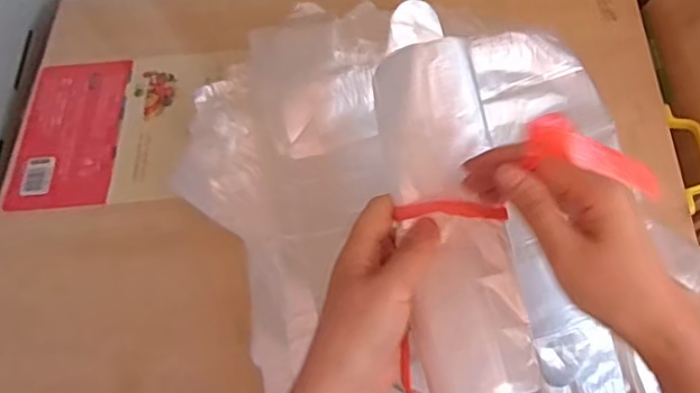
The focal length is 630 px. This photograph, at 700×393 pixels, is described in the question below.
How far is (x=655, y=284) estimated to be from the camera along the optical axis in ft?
1.010

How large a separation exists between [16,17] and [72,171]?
0.769 ft

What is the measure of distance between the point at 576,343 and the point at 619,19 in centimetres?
39.6

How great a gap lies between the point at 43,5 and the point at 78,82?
16.2 centimetres

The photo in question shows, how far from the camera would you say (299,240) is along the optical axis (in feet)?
1.695

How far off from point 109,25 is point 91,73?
20.3 cm

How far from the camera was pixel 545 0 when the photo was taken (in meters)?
0.712

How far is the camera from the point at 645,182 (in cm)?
27.6

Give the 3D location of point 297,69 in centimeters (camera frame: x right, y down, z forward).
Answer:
(-4.0, -10.6, 54.4)

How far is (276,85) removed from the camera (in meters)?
0.547

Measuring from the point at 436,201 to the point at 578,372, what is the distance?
18.1cm

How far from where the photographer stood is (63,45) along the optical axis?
90.4 cm

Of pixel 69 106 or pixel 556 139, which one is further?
pixel 69 106

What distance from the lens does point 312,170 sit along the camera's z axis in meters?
0.530

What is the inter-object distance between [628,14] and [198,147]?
1.541 ft

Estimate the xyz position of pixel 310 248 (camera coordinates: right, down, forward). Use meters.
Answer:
(-0.028, 0.042, 0.511)

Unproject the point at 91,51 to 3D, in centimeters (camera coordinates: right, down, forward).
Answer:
(-33.8, -19.5, 92.4)

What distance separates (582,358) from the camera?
0.443 metres

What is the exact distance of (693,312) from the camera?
30.9 centimetres
